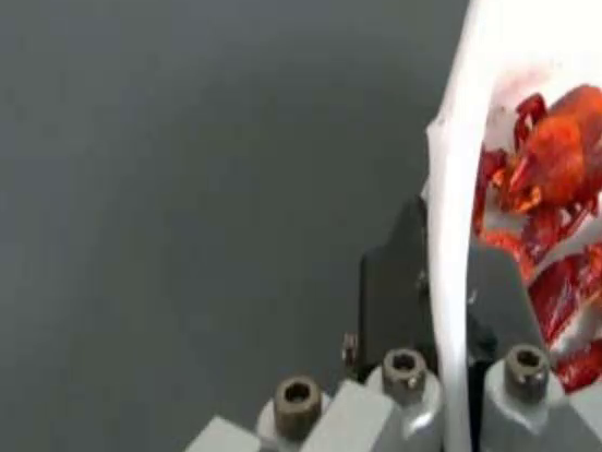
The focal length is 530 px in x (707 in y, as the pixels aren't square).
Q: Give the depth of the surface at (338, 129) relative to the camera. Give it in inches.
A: About 10.1 in
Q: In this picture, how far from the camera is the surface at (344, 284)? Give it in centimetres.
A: About 23.4 cm
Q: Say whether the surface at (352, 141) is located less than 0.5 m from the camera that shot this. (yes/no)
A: Yes
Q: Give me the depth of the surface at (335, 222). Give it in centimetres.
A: About 24.3 cm
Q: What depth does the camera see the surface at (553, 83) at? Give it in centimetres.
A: About 19.2 cm
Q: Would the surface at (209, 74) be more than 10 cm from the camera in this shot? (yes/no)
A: Yes
